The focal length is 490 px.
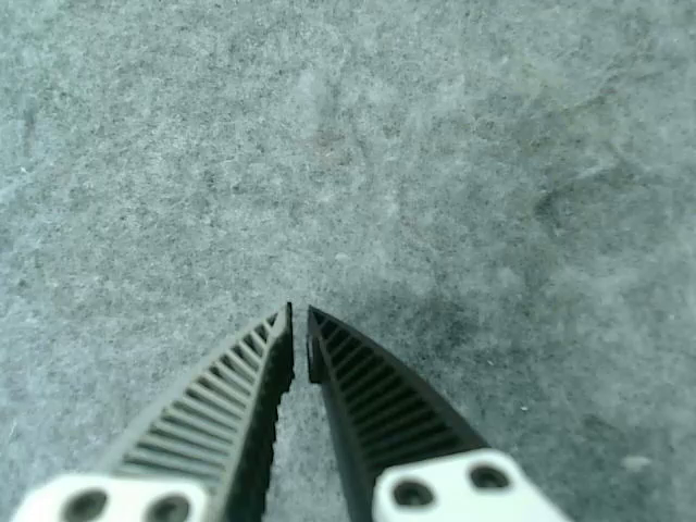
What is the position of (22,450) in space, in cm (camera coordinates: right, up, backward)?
(-10.2, -5.8, -15.4)

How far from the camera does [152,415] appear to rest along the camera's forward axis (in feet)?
0.308

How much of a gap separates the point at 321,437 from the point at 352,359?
51 millimetres

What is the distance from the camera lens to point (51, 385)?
15.8cm

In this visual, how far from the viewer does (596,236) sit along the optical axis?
0.156 metres

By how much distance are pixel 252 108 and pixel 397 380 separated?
11.3cm

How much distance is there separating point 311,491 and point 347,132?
0.117 metres

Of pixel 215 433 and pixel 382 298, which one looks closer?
pixel 215 433

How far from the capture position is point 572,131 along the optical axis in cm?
16.4

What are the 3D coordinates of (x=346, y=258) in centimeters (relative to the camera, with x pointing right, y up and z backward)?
(0.0, 0.2, -16.1)

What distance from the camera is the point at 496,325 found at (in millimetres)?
153

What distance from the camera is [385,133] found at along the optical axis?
16.8 centimetres

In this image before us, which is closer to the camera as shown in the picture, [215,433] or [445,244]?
[215,433]

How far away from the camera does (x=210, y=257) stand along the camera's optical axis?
16.3cm

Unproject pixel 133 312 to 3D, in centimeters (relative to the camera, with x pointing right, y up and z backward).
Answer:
(-7.0, -1.6, -16.1)

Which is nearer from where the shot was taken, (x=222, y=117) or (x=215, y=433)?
(x=215, y=433)

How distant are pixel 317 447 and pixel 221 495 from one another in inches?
3.08

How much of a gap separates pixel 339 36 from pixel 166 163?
0.076m

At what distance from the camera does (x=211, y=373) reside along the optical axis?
0.350 ft

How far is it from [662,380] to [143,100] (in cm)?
19.2

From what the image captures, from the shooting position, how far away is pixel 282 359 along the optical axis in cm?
12.0
